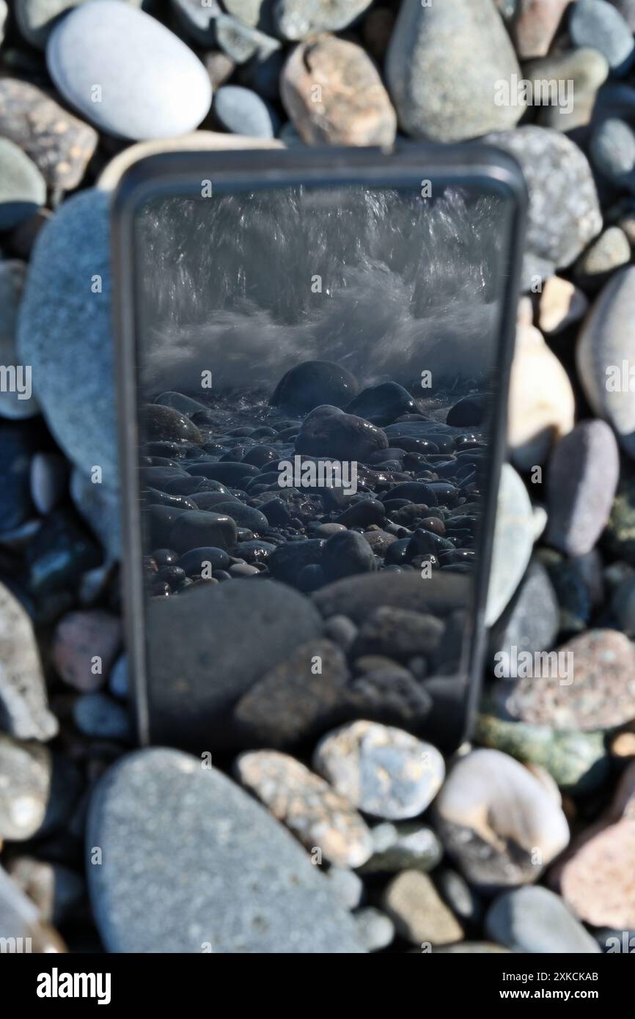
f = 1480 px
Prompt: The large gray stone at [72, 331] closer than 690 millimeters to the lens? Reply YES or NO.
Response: YES

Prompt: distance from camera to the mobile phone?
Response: roughly 291 millimeters

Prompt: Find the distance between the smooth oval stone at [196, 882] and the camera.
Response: roughly 295 millimeters

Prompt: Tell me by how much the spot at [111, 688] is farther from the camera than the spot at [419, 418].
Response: roughly 48 millimeters

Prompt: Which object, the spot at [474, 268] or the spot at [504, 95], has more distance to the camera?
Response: the spot at [504, 95]

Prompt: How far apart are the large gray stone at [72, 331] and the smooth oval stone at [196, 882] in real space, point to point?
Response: roughly 119 millimeters

